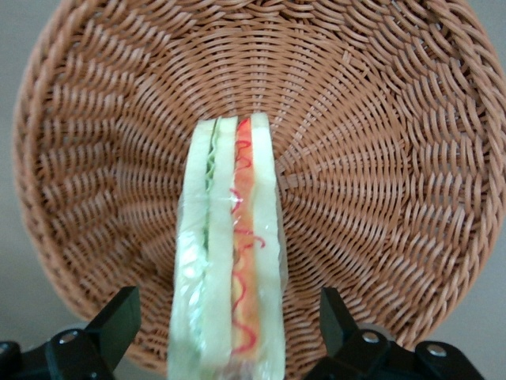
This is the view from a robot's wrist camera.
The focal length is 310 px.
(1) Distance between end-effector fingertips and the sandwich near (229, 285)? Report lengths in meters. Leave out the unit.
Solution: 0.029
